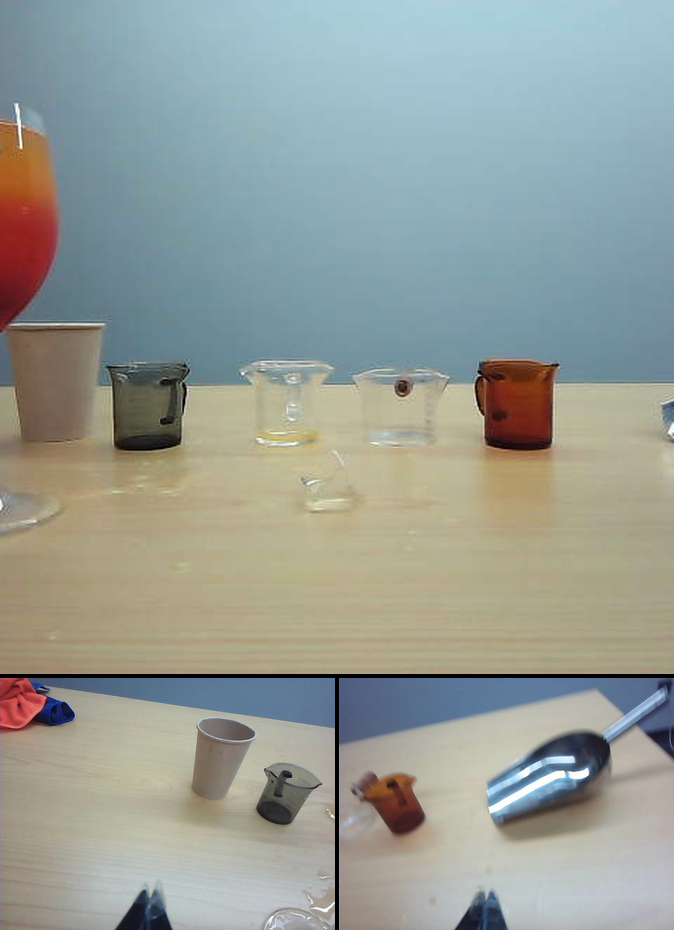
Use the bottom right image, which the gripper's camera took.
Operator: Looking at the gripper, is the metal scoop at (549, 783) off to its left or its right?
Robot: right
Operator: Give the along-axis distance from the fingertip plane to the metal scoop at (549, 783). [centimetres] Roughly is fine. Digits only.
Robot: 22
